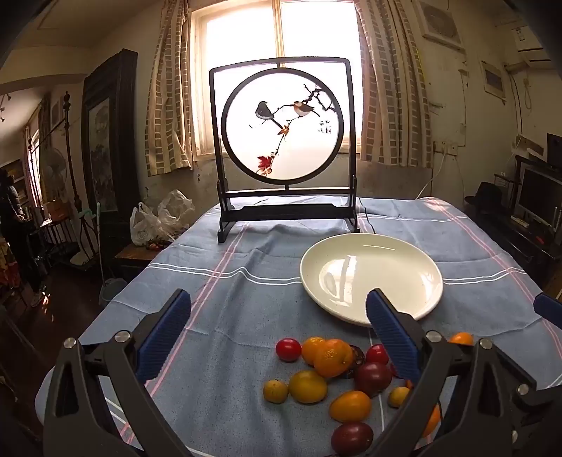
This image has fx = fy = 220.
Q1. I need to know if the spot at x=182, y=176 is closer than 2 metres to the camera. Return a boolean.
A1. true

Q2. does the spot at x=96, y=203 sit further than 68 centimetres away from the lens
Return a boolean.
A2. true

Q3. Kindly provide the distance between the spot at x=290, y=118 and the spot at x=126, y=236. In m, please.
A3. About 1.408 metres apart.

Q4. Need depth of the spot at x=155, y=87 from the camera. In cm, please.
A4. Somewhere near 87.7 centimetres.

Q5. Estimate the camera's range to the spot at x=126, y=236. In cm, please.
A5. About 127.1 centimetres.

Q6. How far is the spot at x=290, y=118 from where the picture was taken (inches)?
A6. Approximately 18.4 inches.

